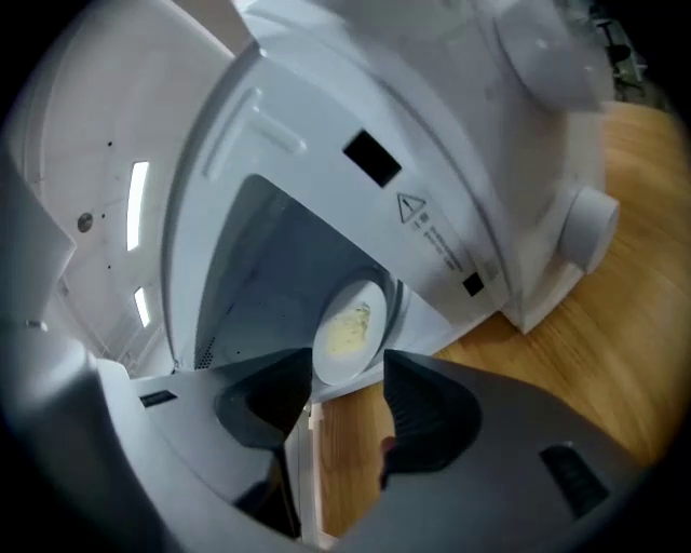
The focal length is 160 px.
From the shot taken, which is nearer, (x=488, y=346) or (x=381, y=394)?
(x=488, y=346)

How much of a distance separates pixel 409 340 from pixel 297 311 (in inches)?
10.14

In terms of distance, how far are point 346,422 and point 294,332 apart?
0.197m

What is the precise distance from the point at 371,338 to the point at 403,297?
0.062 meters

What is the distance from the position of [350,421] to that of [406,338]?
166 mm

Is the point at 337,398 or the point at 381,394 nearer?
the point at 381,394

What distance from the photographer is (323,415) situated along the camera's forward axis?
23.6 cm

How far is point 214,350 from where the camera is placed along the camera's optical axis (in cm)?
20.0

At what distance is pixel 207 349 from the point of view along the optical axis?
19.3 centimetres

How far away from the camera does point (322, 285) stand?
34.4 centimetres

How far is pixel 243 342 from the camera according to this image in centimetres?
24.6

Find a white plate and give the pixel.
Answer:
[347,331]

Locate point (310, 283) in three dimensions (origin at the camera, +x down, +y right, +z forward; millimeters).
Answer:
(19, -77, 343)

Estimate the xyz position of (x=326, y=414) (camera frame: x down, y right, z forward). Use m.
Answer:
(0.247, -0.035, 0.235)

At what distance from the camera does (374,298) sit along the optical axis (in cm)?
20.9

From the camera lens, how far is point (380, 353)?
17.4cm

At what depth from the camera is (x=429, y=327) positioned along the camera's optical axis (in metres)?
0.149
